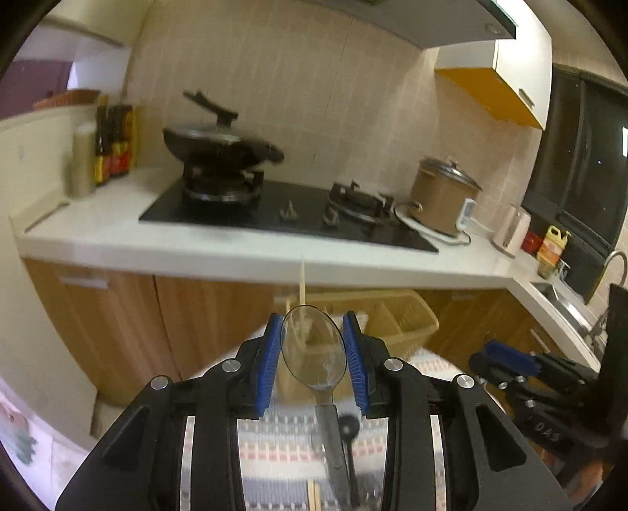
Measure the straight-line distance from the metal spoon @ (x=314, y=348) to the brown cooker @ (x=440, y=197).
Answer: about 0.80 metres
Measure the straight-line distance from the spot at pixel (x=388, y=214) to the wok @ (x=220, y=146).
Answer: about 0.54 metres
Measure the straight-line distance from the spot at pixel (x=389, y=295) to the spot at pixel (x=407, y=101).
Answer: about 0.93 metres
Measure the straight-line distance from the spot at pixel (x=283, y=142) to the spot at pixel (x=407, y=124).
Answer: about 0.54 metres
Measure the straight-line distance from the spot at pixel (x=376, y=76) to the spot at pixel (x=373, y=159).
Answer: about 0.37 metres
